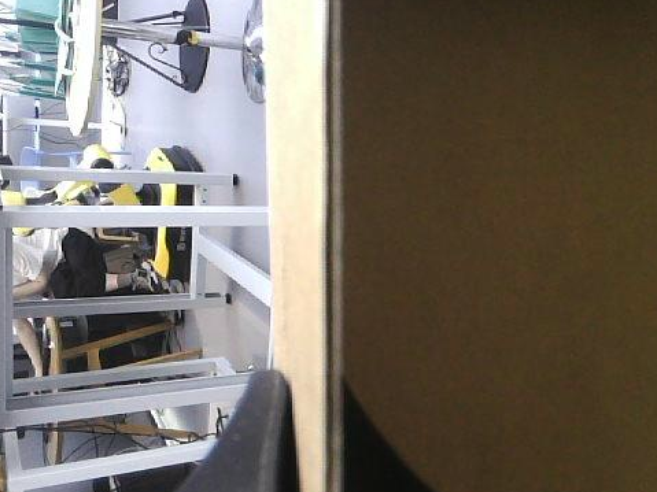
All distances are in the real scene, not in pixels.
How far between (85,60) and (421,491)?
2434 millimetres

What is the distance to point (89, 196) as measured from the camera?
127.39 inches

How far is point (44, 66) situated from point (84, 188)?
0.60m

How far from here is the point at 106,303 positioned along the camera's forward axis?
3.19 metres

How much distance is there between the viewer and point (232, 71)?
119.99 inches

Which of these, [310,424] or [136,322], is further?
[136,322]

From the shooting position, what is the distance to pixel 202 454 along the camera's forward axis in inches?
84.84

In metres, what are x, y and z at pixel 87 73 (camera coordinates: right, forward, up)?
(-0.813, 2.248, 0.583)

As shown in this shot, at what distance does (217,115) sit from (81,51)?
37.30 inches

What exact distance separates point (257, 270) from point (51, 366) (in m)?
1.41

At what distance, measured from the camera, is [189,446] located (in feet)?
7.08

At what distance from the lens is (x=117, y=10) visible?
4.91m

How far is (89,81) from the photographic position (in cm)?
222.0

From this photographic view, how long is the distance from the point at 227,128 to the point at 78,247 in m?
1.13

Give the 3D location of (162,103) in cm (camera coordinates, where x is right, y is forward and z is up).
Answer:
(-98.4, 397.2, 84.8)

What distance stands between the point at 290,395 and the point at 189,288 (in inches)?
125.48

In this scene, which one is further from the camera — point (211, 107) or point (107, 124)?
point (107, 124)

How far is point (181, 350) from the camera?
11.626 feet

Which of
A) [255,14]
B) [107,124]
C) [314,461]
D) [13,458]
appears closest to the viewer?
[314,461]

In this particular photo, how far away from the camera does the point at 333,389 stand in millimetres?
96

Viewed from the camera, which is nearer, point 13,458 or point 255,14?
point 13,458

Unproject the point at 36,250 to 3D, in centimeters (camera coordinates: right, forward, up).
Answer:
(-154.4, 352.3, -2.2)

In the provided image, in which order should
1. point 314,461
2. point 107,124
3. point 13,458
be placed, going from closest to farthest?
point 314,461 → point 13,458 → point 107,124
